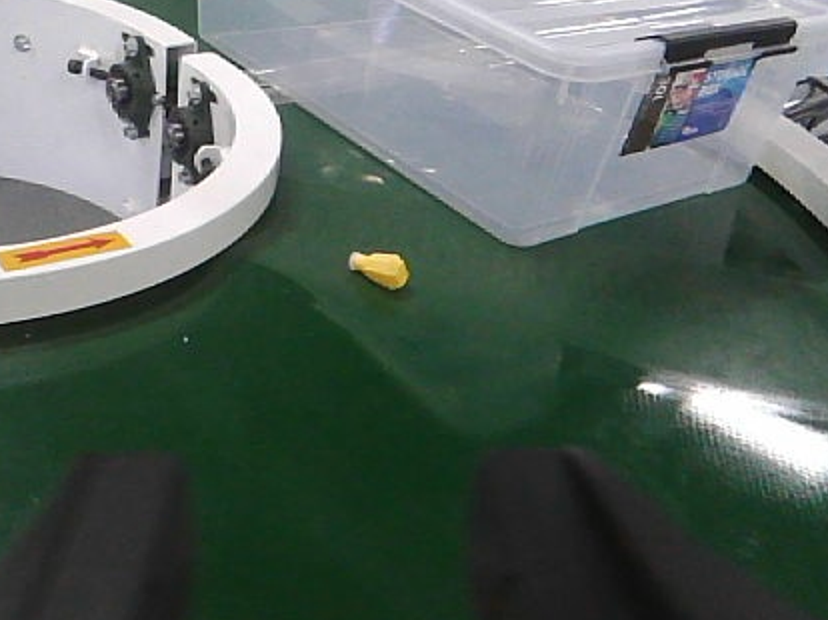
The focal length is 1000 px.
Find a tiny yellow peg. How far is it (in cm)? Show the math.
Pixel: (381, 269)
Edges: (355, 271), (407, 271)
Span in the image = 407 - 355 = 52 px
Real span ≈ 3.9 cm
Depth = focal length · real span / span in the image = 1000 · 3.9 / 52 = 75.0 cm
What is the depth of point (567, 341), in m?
0.692
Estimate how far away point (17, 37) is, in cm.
108.2
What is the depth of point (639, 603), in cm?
9.2
